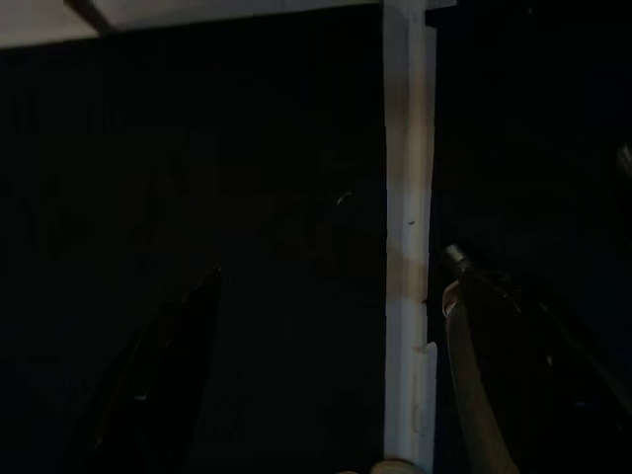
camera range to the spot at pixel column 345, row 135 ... 39.9 cm.
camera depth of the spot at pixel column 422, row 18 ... 37.3 cm.
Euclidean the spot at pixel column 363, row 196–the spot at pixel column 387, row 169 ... 3.5 cm.
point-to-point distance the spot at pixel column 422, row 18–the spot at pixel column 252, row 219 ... 25.6 cm.
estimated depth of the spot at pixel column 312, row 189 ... 41.3 cm.
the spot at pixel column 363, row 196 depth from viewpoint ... 40.6 cm.
